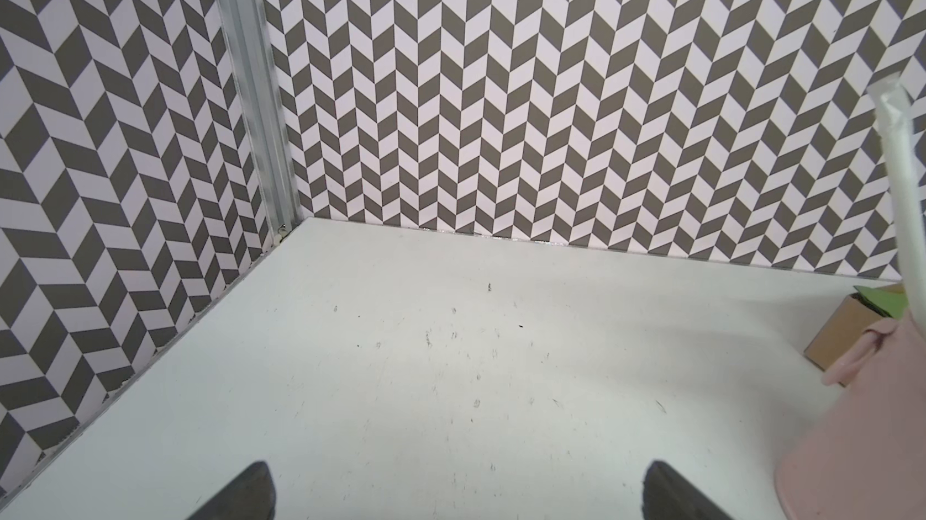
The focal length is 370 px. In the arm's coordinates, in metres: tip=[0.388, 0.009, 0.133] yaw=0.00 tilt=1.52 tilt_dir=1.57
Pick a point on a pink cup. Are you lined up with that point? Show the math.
Pink cup: pixel (858, 482)
Where the gripper would land if lowered straight down: below the image
Gap right in the image ≈ 0.207 m
Gap up in the image ≈ 0.049 m
Image right, in the arm's axes = (cos(yaw), sin(yaw)) = (cos(0.00), sin(0.00)) = (1.000, 0.000)
Image up, in the arm's axes = (-sin(yaw), cos(yaw)) = (0.000, 1.000)
Move = gap right * image right + gap up * image up = 0.207 * (1.000, 0.000) + 0.049 * (0.000, 1.000) = (0.207, 0.049) m
New position = tip + move = (0.388, 0.009) + (0.207, 0.049) = (0.595, 0.058) m
Length of the move = sqrt(0.207^2 + 0.049^2) = 0.213 m
Lined up (within 0.02 m)? 0.213 >= 0.02, so no
